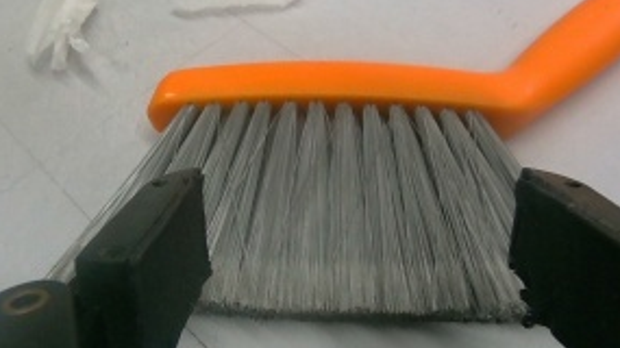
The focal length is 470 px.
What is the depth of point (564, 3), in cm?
19.2
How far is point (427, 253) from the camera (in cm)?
10.7
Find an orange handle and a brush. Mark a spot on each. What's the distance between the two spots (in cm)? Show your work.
Orange handle: at (588, 38), depth: about 16.4 cm
Brush: at (351, 155), depth: about 12.9 cm
Gap in the image plane: about 9.5 cm
Depth gap = 16.4 - 12.9 = 3.5 cm
Distance = sqrt(gap in the image plane^2 + depth gap^2) = sqrt(9.5^2 + 3.5^2) = 10.1 cm
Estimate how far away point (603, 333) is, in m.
0.07
